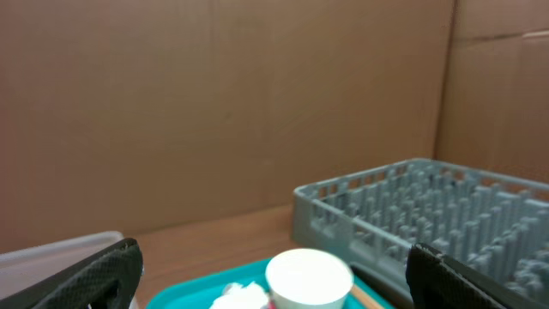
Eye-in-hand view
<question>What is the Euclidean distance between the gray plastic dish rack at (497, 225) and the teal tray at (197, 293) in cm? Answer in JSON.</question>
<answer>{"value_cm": 62.0}</answer>
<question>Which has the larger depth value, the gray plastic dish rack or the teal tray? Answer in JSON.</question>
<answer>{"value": "gray plastic dish rack"}</answer>
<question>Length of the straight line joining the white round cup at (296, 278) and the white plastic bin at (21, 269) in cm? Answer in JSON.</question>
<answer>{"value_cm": 34.4}</answer>
